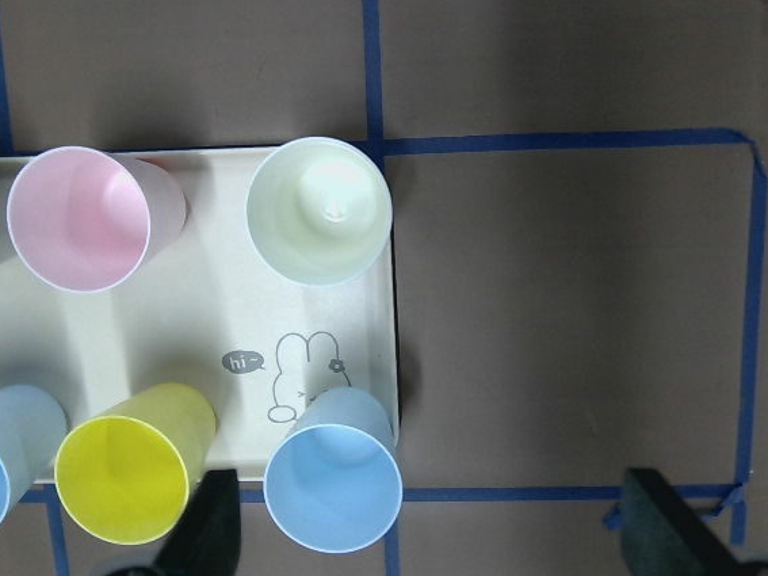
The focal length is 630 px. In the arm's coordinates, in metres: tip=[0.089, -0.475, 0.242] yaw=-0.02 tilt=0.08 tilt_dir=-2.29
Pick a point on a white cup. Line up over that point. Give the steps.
White cup: pixel (320, 213)
Where the gripper would land: (426, 281)
Offset right in the image ≈ -0.068 m
Offset up in the image ≈ 0.045 m
Image right, in the arm's axes = (cos(yaw), sin(yaw)) = (cos(-0.02), sin(-0.02)) = (1.000, -0.020)
Image up, in the arm's axes = (-sin(yaw), cos(yaw)) = (0.020, 1.000)
Move = offset right · image right + offset up · image up = -0.068 · (1.000, -0.020) + 0.045 · (0.020, 1.000) = (-0.067, 0.046) m
Goal = tip + move = (0.089, -0.475) + (-0.067, 0.046) = (0.022, -0.429) m
Distance to move = √((-0.067)² + 0.046²) = 0.081 m
Lined up before moving (within 0.02 m)? 0.081 ≥ 0.02, so no
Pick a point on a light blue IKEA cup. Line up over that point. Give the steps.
Light blue IKEA cup: pixel (10, 430)
Where the gripper would land: (426, 281)
Offset right in the image ≈ -0.251 m
Offset up in the image ≈ -0.082 m
Image right, in the arm's axes = (cos(yaw), sin(yaw)) = (cos(-0.02), sin(-0.02)) = (1.000, -0.020)
Image up, in the arm's axes = (-sin(yaw), cos(yaw)) = (0.020, 1.000)
Move = offset right · image right + offset up · image up = -0.251 · (1.000, -0.020) + (-0.082) · (0.020, 1.000) = (-0.253, -0.077) m
Goal = tip + move = (0.089, -0.475) + (-0.253, -0.077) = (-0.164, -0.552) m
Distance to move = √((-0.253)² + (-0.077)²) = 0.264 m
Lined up before moving (within 0.02 m)? 0.264 ≥ 0.02, so no
